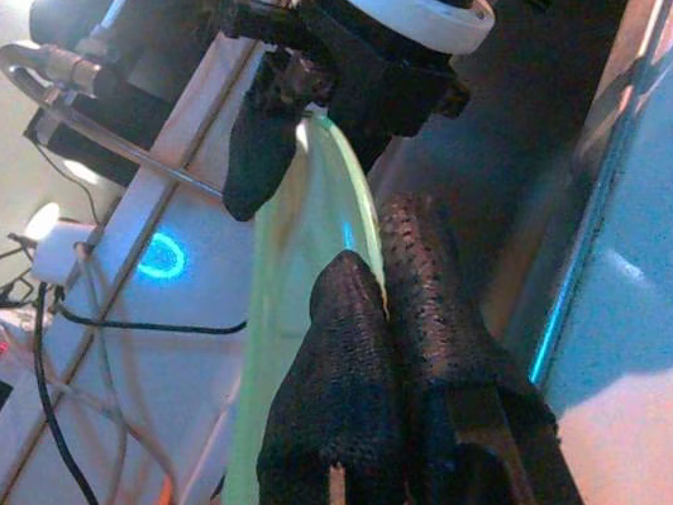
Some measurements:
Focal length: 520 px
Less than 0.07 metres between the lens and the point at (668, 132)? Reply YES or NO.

NO.

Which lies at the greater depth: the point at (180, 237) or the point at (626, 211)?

point at (180, 237)

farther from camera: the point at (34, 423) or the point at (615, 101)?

point at (34, 423)

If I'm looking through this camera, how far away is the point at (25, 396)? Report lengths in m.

0.527

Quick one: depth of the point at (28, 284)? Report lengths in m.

0.551

